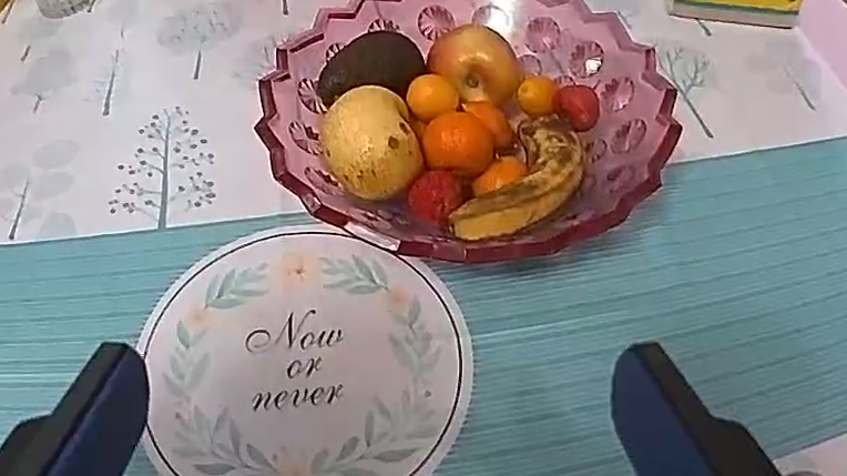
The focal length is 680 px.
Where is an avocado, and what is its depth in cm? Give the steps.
Pixel: (373, 64)
Opposite edges: (320, 70), (424, 58)
Apparent size = sqrt((424 - 320)^2 + (70 - 58)^2) = 105 px
True size: about 7.2 cm
Depth = focal length * true size / apparent size = 680 * 7.2 / 105 = 46.6 cm
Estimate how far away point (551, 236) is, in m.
0.350
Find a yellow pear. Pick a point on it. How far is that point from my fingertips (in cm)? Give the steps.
Where the fingertips would meet: pixel (385, 352), depth: about 12.9 cm
Yellow pear: pixel (369, 142), depth: about 39.6 cm
Ahead = object depth - fingertip depth = 39.6 - 12.9 = 26.7 cm
Right of the fingertips: about -0.7 cm
Down from the fingertips: about -5.0 cm
Straight-line distance = sqrt(ahead^2 + right^2 + down^2) = sqrt(26.7^2 + (-0.7)^2 + (-5.0)^2) = 27.2 cm
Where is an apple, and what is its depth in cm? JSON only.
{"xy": [475, 62], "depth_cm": 46.2}
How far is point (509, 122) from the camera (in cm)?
45.2
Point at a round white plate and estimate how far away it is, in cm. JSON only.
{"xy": [306, 378], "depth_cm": 37.8}
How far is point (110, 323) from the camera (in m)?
0.409
